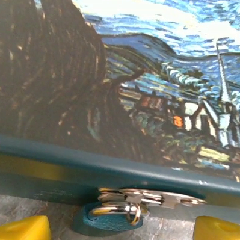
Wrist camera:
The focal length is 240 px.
Input: How far are the tips of the gripper jaws from the padlock seen at 108,216?
Options: 1.7 cm | 4.6 cm | 2.8 cm
Output: 1.7 cm
